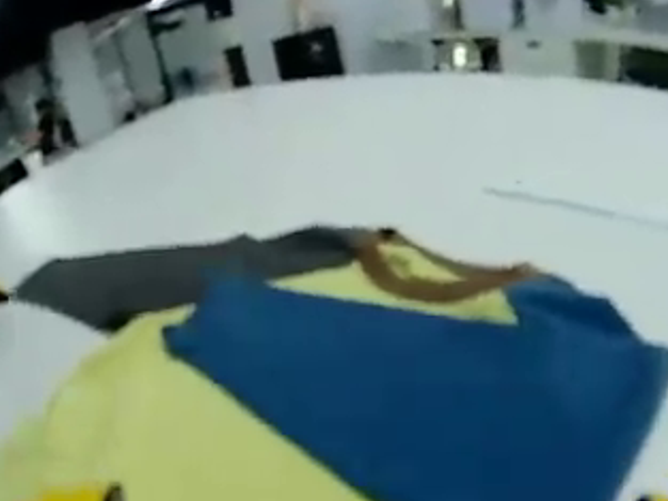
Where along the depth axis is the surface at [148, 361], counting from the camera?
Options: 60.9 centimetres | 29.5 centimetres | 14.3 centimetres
29.5 centimetres
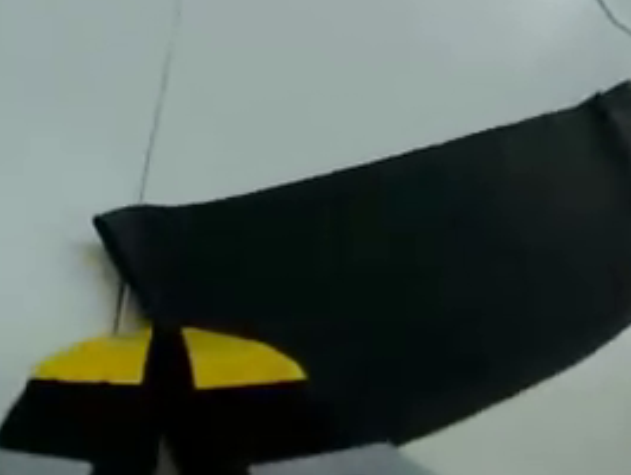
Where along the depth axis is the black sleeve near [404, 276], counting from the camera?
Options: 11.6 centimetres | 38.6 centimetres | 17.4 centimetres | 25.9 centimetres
17.4 centimetres
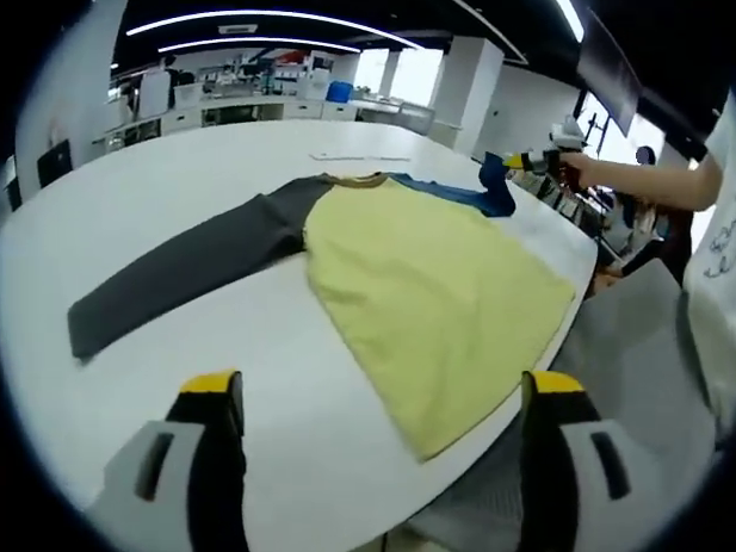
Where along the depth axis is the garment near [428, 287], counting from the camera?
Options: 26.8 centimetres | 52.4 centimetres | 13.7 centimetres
26.8 centimetres
